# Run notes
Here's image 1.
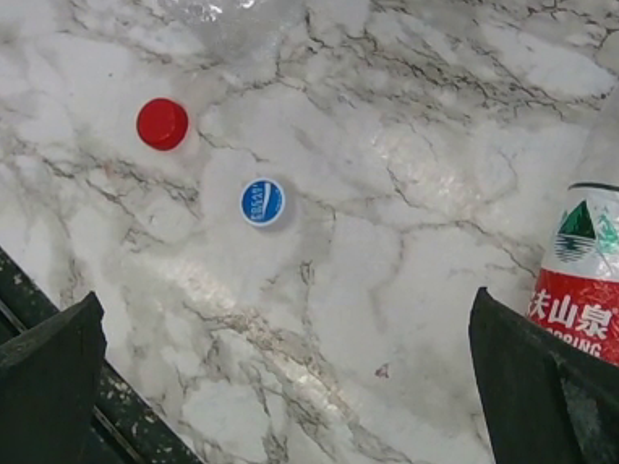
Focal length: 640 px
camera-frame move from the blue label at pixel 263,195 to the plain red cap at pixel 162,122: 65 mm left, 47 mm up and 35 mm forward
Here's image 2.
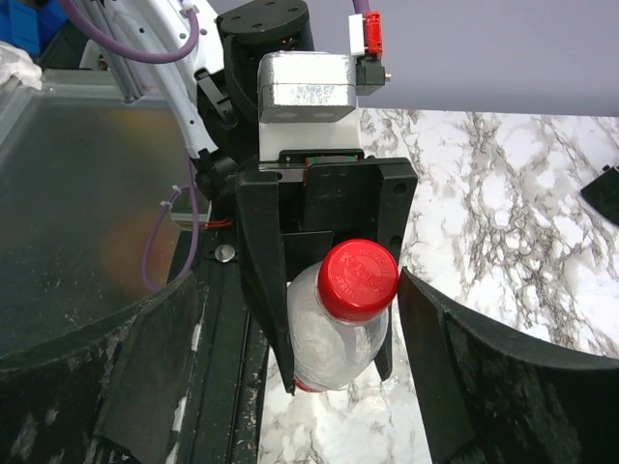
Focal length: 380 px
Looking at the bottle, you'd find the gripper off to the left in this shot.
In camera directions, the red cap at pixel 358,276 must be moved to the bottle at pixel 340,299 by 7 mm left, 8 mm down and 4 mm back.
